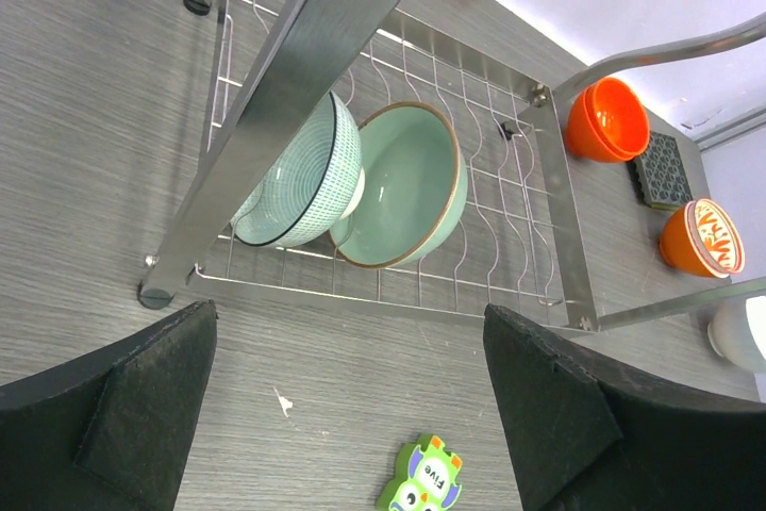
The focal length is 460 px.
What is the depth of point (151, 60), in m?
0.36
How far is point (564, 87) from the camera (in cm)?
51.9
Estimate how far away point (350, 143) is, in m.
0.27
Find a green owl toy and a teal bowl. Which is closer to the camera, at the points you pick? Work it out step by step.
Green owl toy: at (423, 489), depth ≈ 34.7 cm
Teal bowl: at (398, 226), depth ≈ 30.9 cm
Depths: 30.9 < 34.7
Answer: teal bowl
